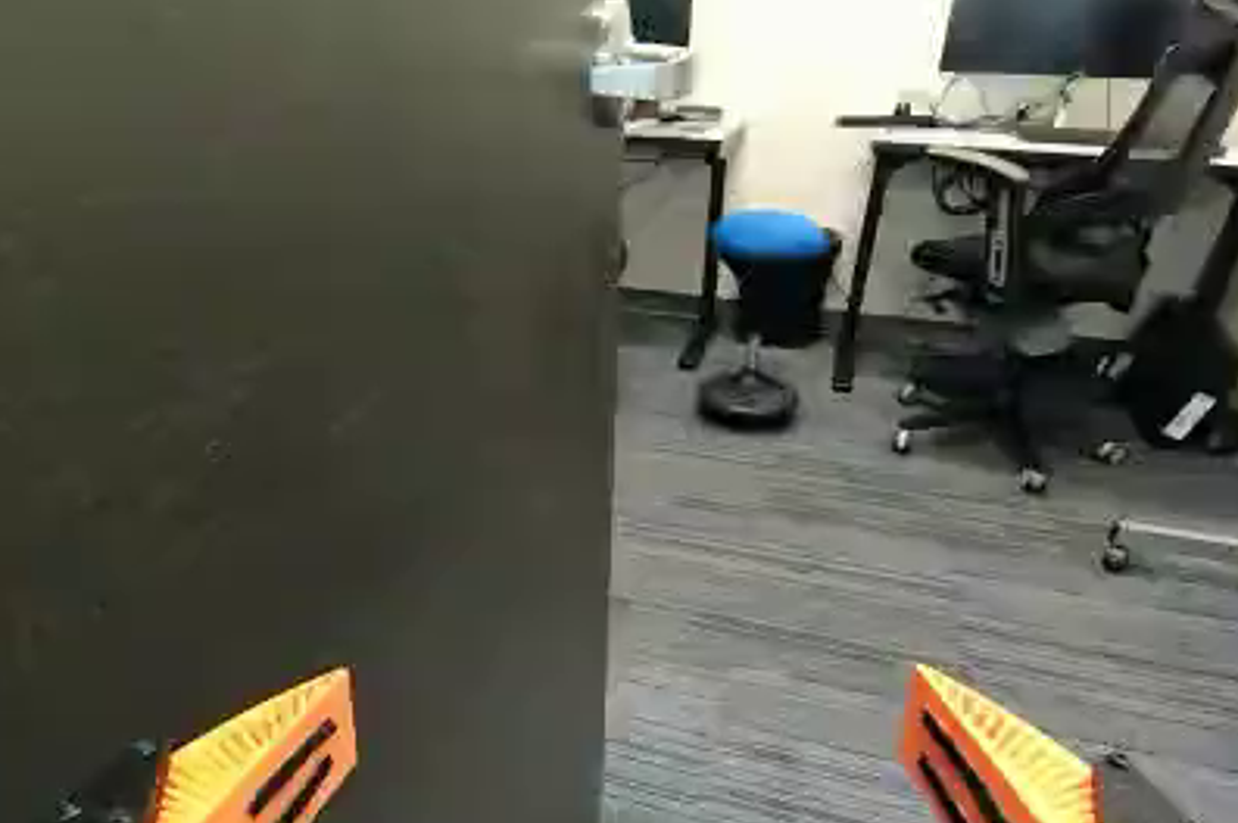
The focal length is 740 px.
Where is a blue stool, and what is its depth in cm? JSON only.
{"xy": [778, 254], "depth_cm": 196.7}
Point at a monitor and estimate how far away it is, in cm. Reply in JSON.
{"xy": [1049, 4], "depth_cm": 210.3}
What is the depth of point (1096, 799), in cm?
12.9
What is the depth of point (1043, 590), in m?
1.652
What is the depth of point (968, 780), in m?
0.150
